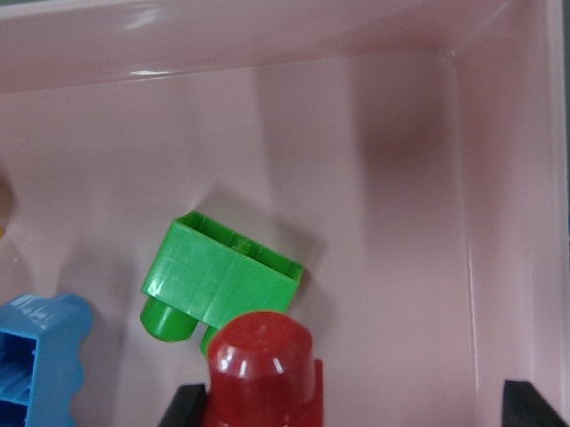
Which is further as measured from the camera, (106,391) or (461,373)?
(106,391)

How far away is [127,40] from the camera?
0.198m

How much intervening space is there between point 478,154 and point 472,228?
4.1 cm

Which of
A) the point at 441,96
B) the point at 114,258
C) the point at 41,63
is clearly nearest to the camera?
the point at 41,63

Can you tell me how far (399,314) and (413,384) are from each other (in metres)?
0.039

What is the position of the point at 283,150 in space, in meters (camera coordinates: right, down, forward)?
(-0.001, -0.031, 0.260)

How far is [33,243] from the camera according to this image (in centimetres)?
28.4

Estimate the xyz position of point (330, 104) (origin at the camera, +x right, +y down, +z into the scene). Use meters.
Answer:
(0.022, -0.053, 0.254)

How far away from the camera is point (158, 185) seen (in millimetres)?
271

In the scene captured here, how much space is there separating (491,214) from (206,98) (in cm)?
14.6

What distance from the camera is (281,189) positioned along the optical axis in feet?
0.863

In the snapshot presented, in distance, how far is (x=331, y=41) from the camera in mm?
221

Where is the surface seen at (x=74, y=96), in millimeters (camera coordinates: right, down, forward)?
(-106, -59, 270)

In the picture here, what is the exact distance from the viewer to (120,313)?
0.932 feet

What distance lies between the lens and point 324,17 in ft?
0.611

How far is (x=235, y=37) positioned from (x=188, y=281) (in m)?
0.108

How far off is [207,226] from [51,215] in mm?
84

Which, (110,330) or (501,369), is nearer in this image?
(501,369)

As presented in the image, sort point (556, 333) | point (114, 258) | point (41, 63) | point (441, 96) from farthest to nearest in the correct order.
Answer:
point (114, 258), point (441, 96), point (41, 63), point (556, 333)

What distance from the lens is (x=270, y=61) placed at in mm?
249

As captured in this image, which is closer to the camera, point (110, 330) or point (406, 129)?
point (406, 129)

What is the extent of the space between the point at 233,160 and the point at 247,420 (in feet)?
0.502

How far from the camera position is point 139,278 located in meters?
0.280
